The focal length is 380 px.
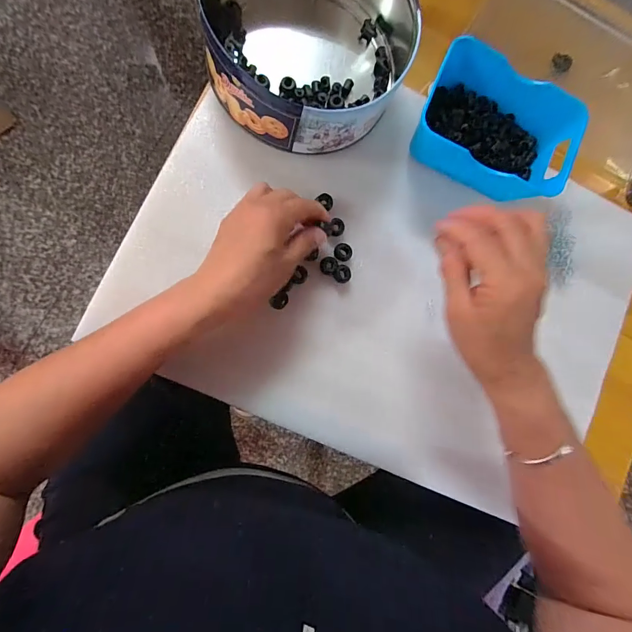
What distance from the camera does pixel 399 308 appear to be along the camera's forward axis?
38.0 cm

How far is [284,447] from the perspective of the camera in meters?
0.873

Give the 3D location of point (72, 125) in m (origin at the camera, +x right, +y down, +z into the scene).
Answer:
(-0.553, -0.434, 0.832)

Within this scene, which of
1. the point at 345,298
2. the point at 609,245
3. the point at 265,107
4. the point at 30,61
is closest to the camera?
the point at 265,107

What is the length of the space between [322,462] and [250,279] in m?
0.705

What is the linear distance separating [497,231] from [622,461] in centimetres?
37.0

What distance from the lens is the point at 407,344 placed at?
379mm

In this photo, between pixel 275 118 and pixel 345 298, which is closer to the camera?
pixel 275 118

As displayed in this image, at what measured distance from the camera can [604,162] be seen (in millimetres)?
459

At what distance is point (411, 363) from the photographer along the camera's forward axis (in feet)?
1.245

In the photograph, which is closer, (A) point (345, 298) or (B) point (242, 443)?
(A) point (345, 298)

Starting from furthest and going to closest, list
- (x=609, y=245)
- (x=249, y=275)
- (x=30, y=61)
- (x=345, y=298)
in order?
(x=30, y=61) → (x=609, y=245) → (x=345, y=298) → (x=249, y=275)

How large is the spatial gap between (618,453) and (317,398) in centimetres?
36.6

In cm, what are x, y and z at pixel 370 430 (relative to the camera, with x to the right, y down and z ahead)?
(5.4, 11.2, 37.8)

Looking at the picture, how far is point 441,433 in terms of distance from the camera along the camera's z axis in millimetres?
373

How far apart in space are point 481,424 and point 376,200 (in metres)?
0.243

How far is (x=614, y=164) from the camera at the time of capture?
453mm

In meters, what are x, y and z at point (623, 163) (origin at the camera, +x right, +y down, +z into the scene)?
(0.374, -0.185, 0.449)

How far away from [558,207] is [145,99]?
89.1 cm

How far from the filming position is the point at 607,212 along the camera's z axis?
0.415 m

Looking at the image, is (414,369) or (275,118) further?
(414,369)

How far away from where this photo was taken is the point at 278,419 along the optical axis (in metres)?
0.371

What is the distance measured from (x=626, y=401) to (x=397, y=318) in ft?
1.006
